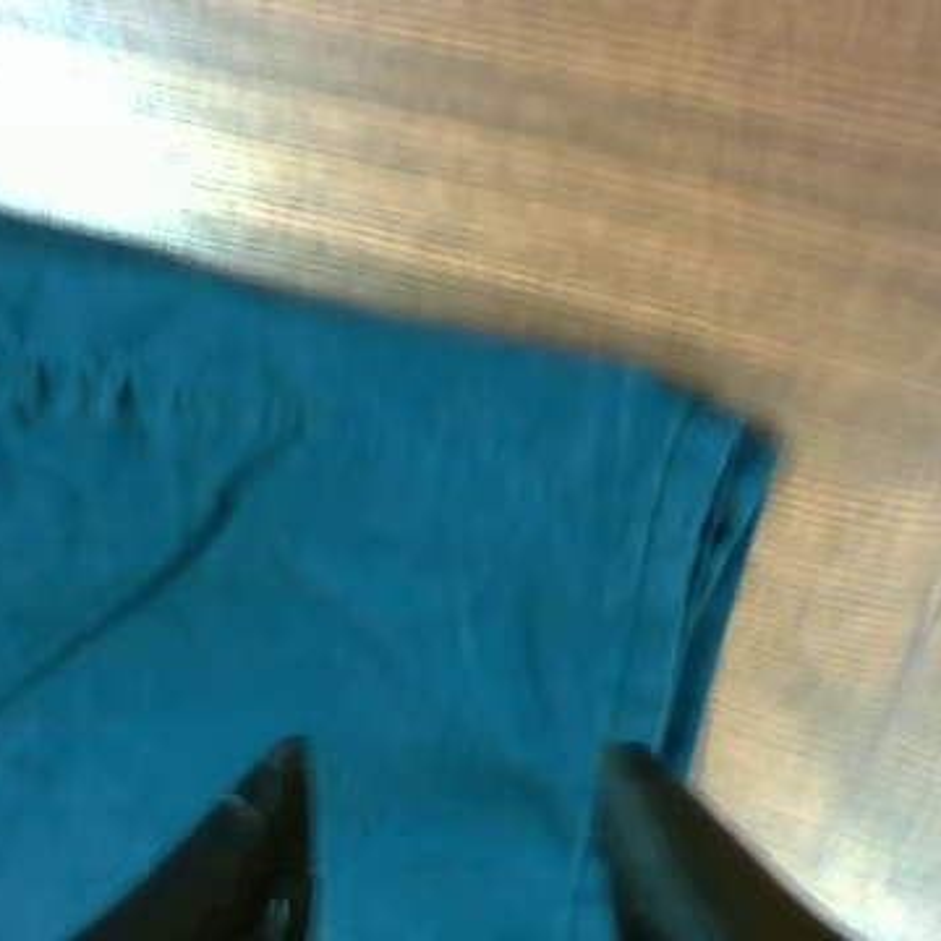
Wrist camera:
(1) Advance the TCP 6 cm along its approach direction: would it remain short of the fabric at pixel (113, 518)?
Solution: yes
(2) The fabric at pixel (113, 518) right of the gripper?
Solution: no
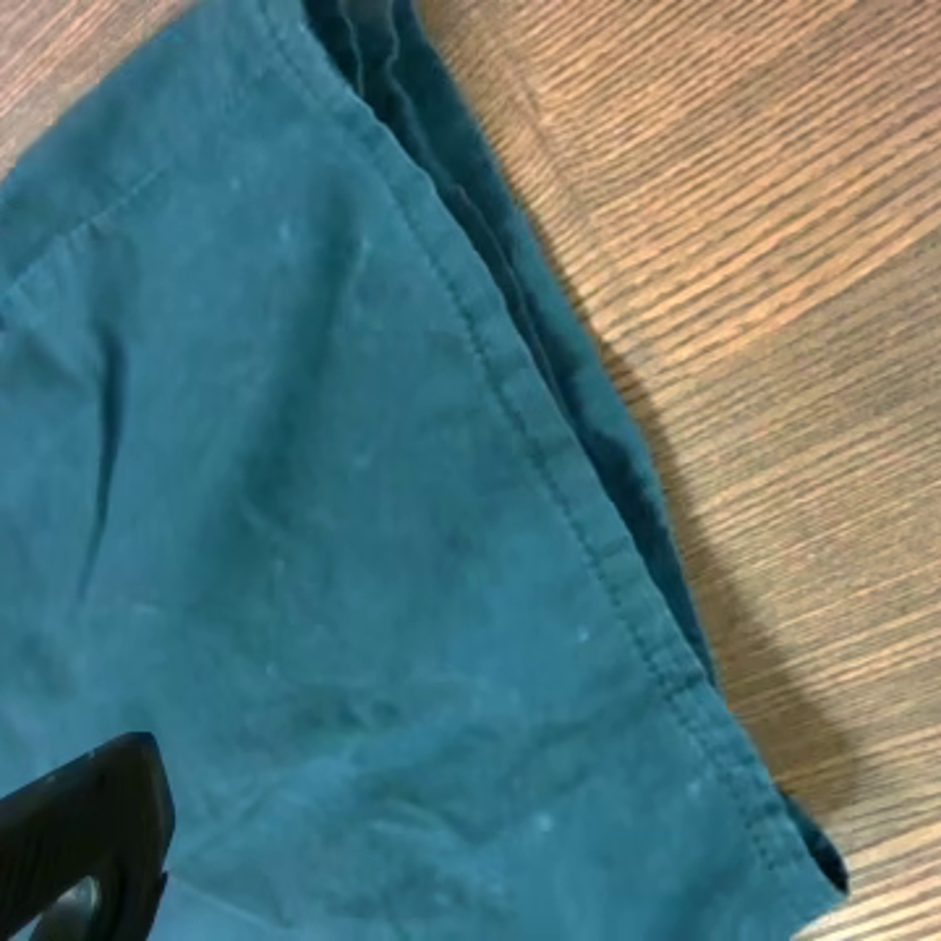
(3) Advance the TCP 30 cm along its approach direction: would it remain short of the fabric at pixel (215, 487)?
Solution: no
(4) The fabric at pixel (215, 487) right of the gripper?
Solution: no
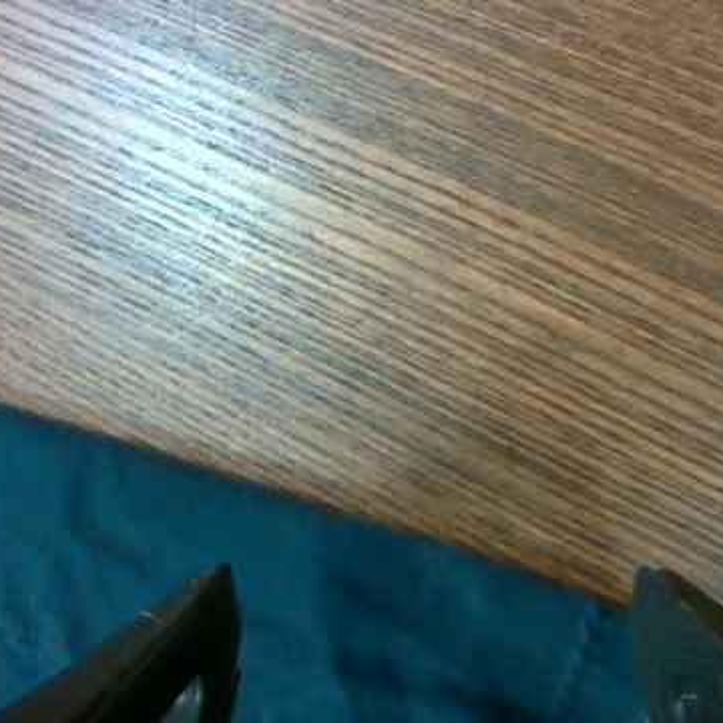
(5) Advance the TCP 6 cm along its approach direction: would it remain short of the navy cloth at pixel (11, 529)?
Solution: no
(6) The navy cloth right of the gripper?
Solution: no
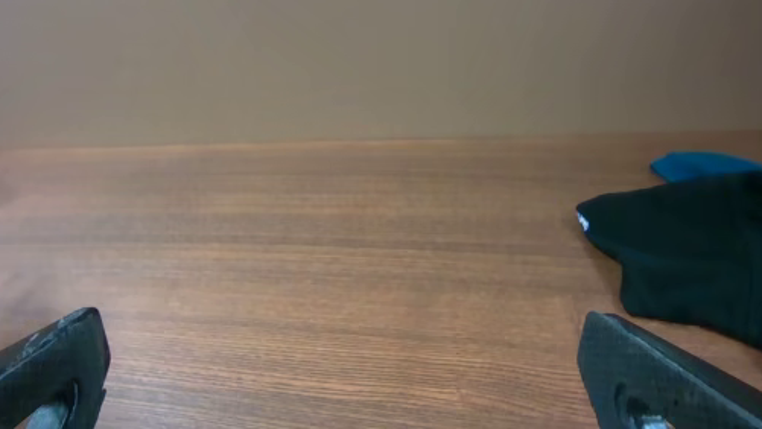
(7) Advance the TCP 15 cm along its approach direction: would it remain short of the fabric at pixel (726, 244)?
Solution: yes
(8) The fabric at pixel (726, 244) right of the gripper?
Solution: yes
